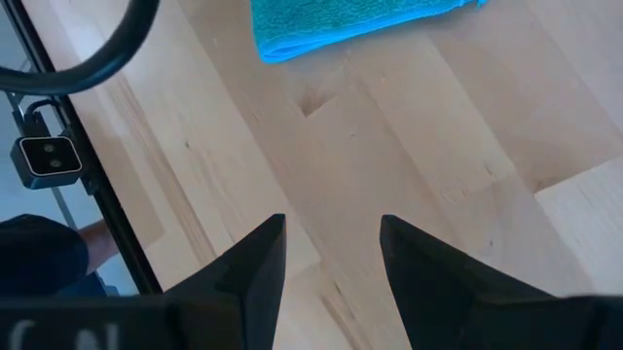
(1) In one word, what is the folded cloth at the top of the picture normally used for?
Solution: Cleaning
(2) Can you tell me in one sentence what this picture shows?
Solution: A black two-fingered gripper is held open over a light wooden tabletop with a folded teal cloth at the top, while a black cable, a small black device and part of a person can be seen at the left.
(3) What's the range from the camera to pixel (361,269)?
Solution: 8.9 inches.
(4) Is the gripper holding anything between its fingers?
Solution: No, it's empty.
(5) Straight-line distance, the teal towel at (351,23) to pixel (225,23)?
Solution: 4.4 inches.
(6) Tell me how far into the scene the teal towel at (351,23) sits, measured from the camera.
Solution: 7.7 inches.
